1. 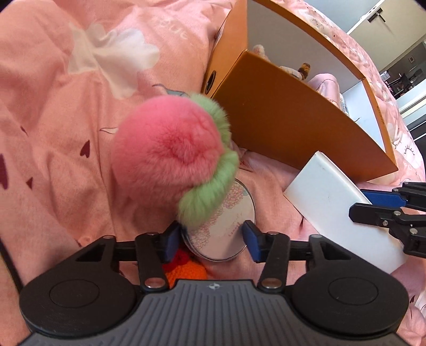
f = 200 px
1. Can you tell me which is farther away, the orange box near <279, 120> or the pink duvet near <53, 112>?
the orange box
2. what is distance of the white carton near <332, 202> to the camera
16.6 centimeters
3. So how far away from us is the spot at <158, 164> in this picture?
9.9 centimeters
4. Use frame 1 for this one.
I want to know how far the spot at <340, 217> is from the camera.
16.2 centimeters
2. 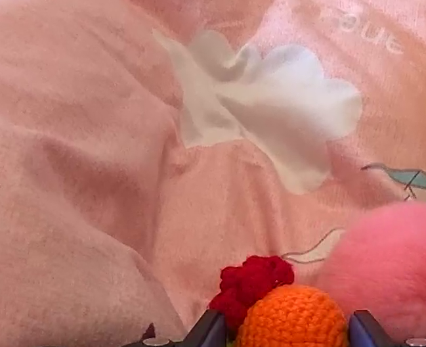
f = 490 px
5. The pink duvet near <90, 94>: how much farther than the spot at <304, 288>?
4.4 centimeters
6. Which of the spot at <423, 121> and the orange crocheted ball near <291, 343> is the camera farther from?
the spot at <423, 121>
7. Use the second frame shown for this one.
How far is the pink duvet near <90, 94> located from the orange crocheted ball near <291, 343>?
12.4 centimeters
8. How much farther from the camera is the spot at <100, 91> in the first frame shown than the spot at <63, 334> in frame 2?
3.6 centimeters
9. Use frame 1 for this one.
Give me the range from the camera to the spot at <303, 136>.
17.9 centimeters
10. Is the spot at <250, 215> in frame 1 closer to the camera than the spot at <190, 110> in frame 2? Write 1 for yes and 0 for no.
1
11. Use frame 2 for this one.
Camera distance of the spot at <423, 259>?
16.1 centimeters
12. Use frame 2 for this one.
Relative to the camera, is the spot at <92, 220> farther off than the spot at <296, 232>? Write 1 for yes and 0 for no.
0
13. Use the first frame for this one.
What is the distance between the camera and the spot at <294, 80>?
12.3 centimeters
